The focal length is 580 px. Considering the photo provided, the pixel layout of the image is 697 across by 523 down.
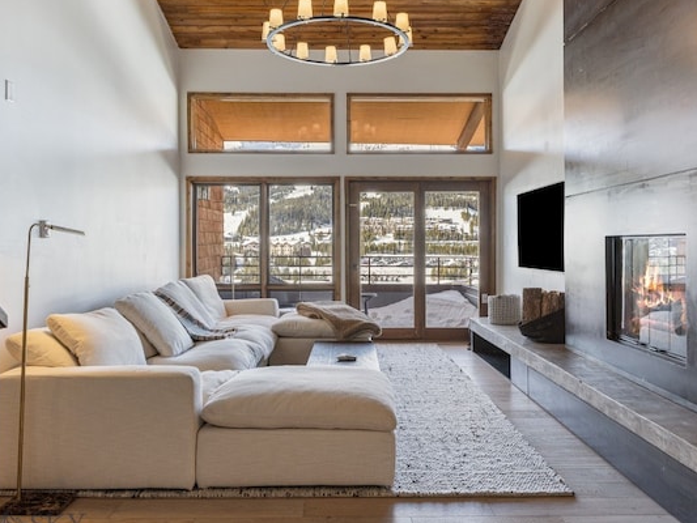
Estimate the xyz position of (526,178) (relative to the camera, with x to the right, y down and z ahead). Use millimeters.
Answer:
(1873, -876, 6122)

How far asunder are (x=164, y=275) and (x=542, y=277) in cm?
403

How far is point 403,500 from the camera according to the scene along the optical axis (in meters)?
2.65

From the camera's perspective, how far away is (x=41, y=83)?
3.74 m

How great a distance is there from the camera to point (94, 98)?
4.58 m

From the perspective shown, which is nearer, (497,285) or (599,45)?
(599,45)

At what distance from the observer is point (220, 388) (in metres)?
2.93

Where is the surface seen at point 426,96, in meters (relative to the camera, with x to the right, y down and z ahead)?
(0.97, -2.05, 7.15)

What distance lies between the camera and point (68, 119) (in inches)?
162

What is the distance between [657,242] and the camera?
3178mm

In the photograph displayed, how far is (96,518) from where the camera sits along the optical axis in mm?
2493

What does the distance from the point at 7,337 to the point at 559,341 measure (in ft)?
12.0

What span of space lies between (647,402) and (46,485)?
114 inches

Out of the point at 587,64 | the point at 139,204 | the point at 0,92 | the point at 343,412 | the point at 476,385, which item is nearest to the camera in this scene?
the point at 343,412

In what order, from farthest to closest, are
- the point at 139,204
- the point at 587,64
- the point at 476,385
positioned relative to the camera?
the point at 139,204 → the point at 476,385 → the point at 587,64

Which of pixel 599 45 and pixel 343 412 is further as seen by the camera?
pixel 599 45

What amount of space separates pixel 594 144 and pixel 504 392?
1970mm

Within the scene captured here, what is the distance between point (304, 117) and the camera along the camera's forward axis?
284 inches

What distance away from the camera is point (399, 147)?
719cm

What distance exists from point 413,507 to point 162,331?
2246 millimetres

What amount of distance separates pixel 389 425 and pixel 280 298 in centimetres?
473

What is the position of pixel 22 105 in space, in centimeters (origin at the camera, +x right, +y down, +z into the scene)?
(-198, -95, 351)

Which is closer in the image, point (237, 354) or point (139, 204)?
point (237, 354)
